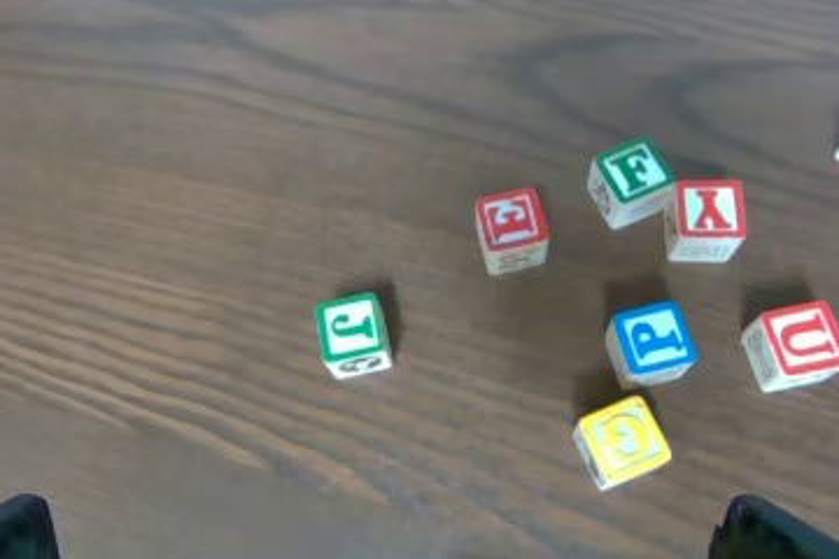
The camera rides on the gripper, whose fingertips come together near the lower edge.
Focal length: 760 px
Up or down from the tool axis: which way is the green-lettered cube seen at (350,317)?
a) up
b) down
b
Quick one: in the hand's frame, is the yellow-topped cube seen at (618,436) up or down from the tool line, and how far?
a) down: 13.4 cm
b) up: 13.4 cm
a
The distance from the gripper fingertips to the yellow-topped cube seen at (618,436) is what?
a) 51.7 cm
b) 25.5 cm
b
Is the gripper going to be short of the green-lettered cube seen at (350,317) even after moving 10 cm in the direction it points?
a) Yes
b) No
a
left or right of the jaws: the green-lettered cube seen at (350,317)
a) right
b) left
b
